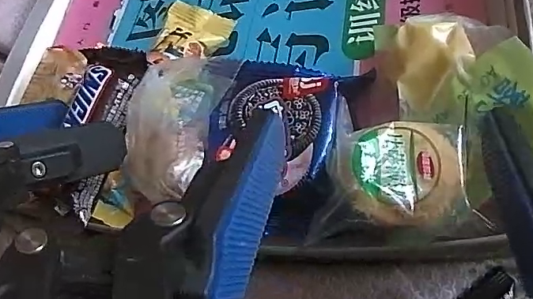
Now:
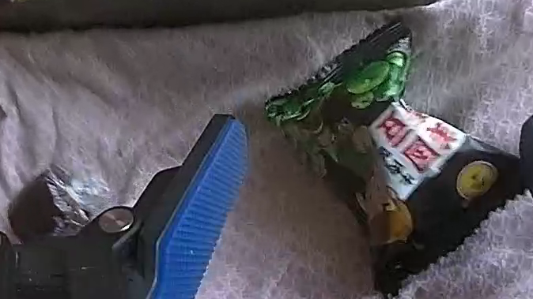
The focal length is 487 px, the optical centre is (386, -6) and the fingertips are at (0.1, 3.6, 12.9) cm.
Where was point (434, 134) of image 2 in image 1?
out of view
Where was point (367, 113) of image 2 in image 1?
out of view
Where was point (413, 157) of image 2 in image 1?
out of view
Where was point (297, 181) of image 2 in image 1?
out of view
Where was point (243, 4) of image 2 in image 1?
[344, 258]
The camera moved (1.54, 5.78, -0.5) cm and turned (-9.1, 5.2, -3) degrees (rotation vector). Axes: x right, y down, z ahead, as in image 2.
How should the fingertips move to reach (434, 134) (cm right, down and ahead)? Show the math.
In image 1: out of view, so can't triangulate
Depth by eye ~ 11.5 cm
Right of the camera = (x - centre x) * depth / focal length = (434 - 386) * 11.5 / 487 = 1.1 cm
Down from the camera = (y - centre y) * depth / focal length = (134 - (-6)) * 11.5 / 487 = 3.3 cm
Offset = (right, down, depth) - fingertips = (1.1, 3.3, 11.5) - (0.1, 3.6, 12.9) = (1.0, -0.3, -1.4) cm
Would closing now pinch that exact spot? yes
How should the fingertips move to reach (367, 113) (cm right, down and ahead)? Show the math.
In image 1: out of view, so can't triangulate
Depth by eye ~ 12.0 cm
Right of the camera = (x - centre x) * depth / focal length = (367 - 386) * 12.0 / 487 = -0.5 cm
Down from the camera = (y - centre y) * depth / focal length = (113 - (-6)) * 12.0 / 487 = 2.9 cm
Offset = (right, down, depth) - fingertips = (-0.5, 2.9, 12.0) - (0.1, 3.6, 12.9) = (-0.6, -0.7, -0.9) cm
Would closing now pinch that exact spot? yes
